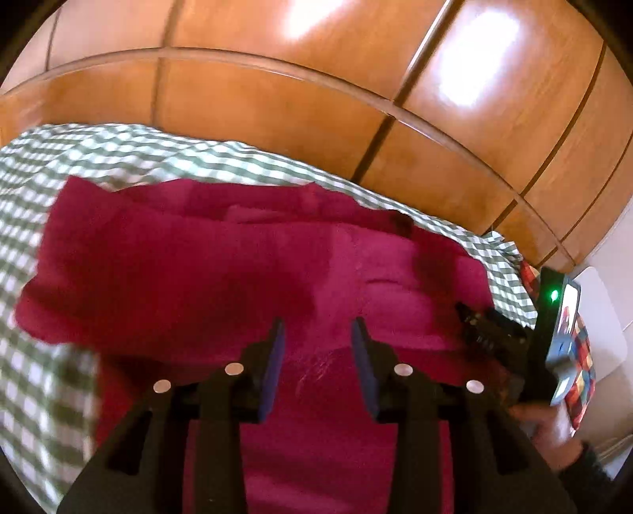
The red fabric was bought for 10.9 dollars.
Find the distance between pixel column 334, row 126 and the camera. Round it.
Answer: roughly 0.35 metres
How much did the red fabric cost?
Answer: The red fabric cost 10.9 dollars.
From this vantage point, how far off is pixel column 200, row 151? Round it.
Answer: roughly 0.29 metres
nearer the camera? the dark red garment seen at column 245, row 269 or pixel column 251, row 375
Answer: pixel column 251, row 375
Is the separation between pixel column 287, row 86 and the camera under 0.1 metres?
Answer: no
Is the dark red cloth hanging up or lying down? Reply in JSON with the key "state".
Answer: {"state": "lying down"}
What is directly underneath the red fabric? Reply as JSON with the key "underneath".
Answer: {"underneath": "green and white checked cloth"}
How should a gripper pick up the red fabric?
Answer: Pinch an edge or corner of the fabric gently and lift it slowly so it doesn't snag or drag the cloth below.
